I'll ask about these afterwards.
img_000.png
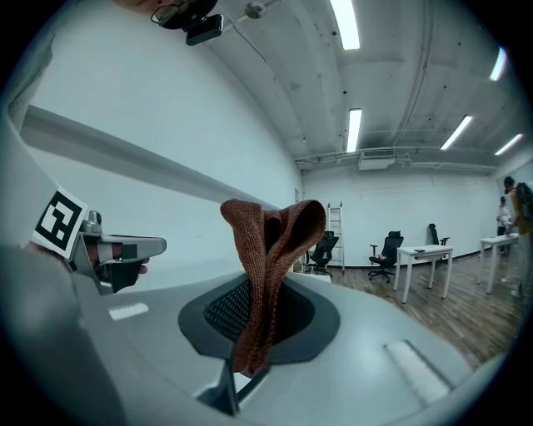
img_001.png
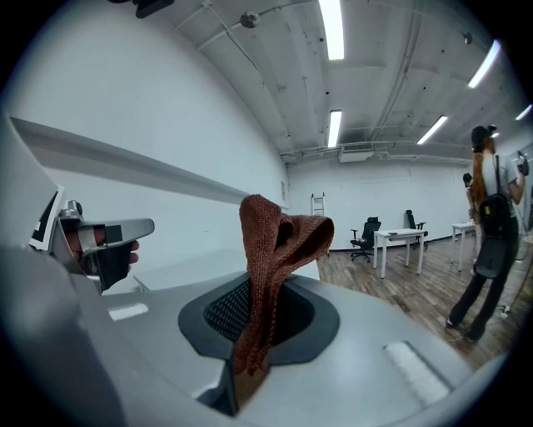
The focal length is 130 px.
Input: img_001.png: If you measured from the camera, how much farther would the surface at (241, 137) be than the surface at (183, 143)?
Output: By about 0.80 m.
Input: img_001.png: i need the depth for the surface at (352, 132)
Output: I'd say 2.61 m.
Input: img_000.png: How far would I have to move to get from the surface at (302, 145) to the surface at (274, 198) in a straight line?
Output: Somewhere around 1.69 m.
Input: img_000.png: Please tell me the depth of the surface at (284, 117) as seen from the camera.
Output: It's about 2.00 m away.
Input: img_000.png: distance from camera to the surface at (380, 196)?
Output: Close to 2.69 m.
